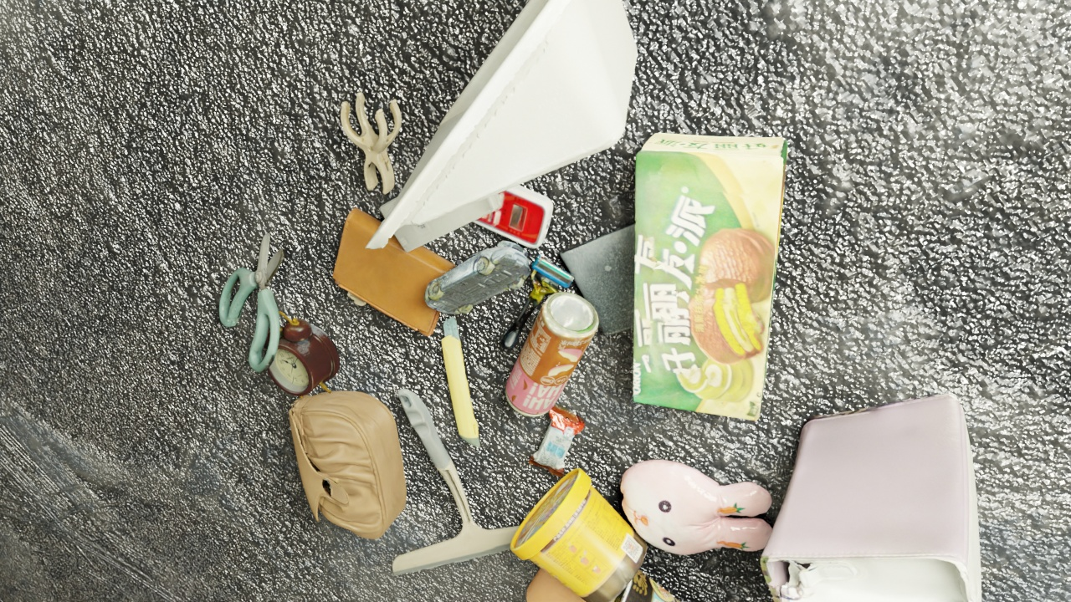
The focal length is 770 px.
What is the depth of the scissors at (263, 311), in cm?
93.7
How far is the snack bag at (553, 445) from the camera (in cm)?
87.0
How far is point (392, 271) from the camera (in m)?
0.83
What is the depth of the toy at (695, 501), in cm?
81.5
